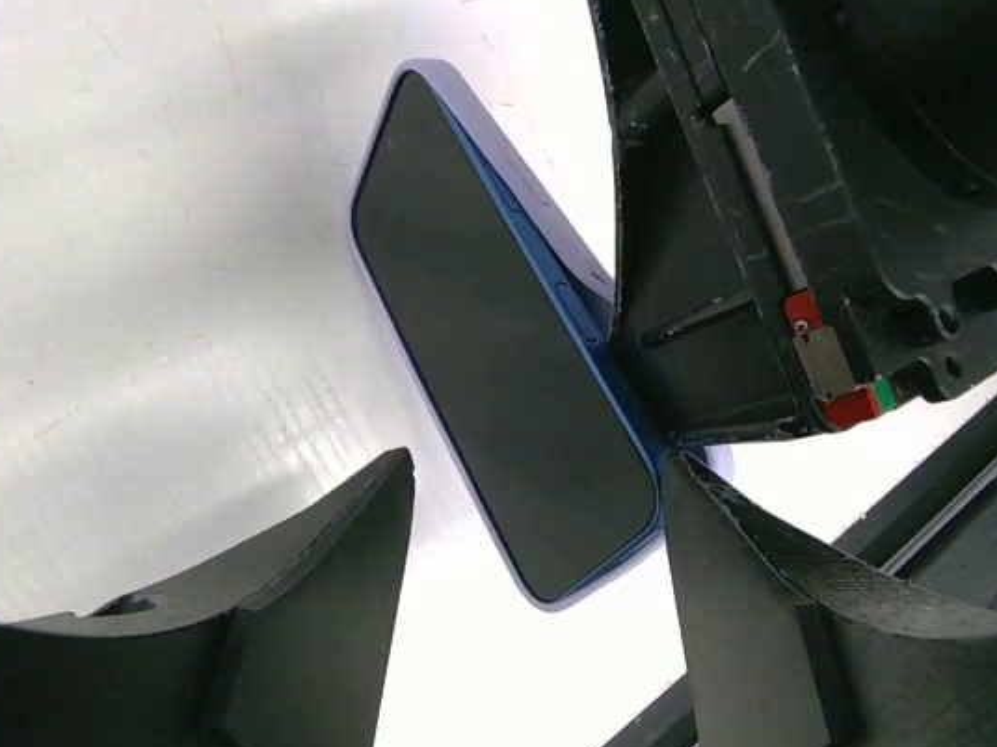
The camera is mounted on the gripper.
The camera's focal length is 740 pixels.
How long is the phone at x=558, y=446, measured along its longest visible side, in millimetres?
I make the phone at x=558, y=446 about 137 millimetres.
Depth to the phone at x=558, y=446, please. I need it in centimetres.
Its depth is about 17.8 centimetres.
